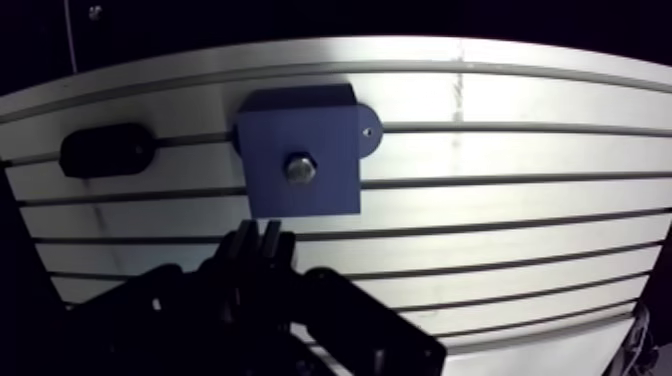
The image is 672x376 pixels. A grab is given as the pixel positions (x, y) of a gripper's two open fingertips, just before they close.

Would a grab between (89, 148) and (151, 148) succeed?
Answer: No

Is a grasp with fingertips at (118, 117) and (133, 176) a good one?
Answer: Yes

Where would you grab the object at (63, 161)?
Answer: [[114, 111], [124, 183]]

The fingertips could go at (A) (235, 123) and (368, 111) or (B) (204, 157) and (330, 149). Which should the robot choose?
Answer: A

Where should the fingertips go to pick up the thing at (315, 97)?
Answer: [[238, 154], [368, 147]]

